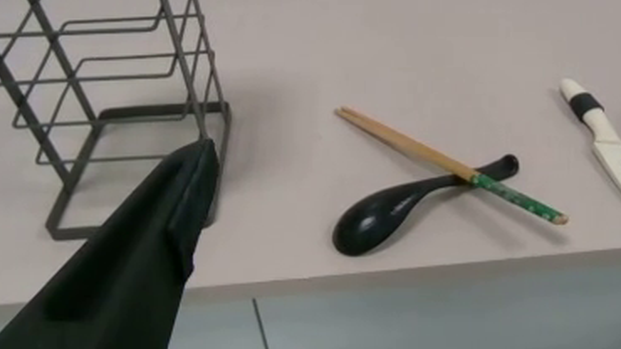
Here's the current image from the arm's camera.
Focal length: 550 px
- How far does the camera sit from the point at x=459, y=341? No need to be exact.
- 0.43 meters.
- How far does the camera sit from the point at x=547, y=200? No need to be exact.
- 0.39 meters.
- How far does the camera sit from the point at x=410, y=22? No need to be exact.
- 0.64 meters.
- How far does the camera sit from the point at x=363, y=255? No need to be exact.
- 0.37 meters.
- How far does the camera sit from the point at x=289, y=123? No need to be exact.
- 0.50 meters.
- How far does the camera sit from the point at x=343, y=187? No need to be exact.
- 0.43 meters.
